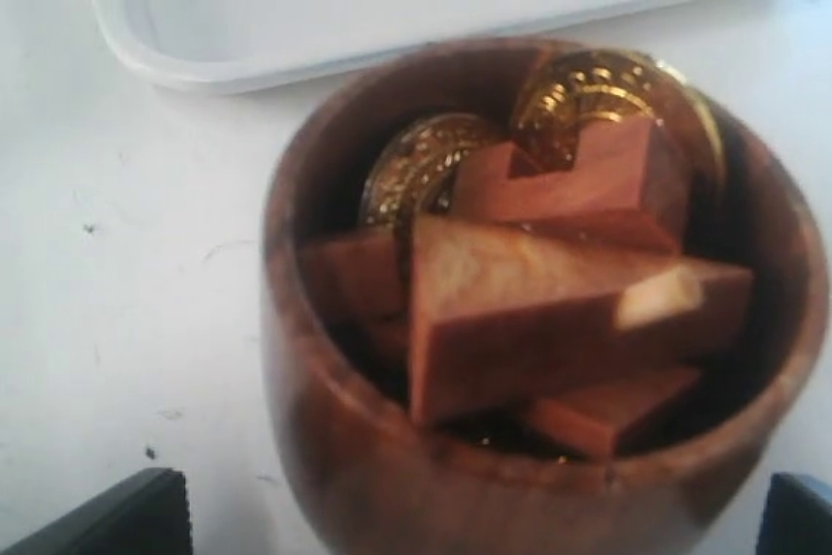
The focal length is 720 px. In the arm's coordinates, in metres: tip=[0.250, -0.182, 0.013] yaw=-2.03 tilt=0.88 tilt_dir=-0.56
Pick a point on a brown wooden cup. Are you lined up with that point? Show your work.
Brown wooden cup: pixel (540, 440)
Where the gripper would land if lowered vertically: (475, 510)
Offset right in the image ≈ 0.000 m
Offset up in the image ≈ -0.005 m, after correcting for the viewing angle (in raw pixels, the point is above the landing spot)
Image right, in the arm's axes = (cos(yaw), sin(yaw)) = (cos(-2.03), sin(-2.03)) = (-0.443, -0.896)
Image up, in the arm's axes = (-sin(yaw), cos(yaw)) = (0.896, -0.443)
Move = offset right × image right + offset up × image up = 0.000 × (-0.443, -0.896) + (-0.005) × (0.896, -0.443) = (-0.004, 0.002) m
New position = tip + move = (0.250, -0.182) + (-0.004, 0.002) = (0.246, -0.180) m
Distance to move = √((-0.004)² + 0.002²) = 0.004 m
Lined up (within 0.02 m)? 0.004 < 0.02, so yes
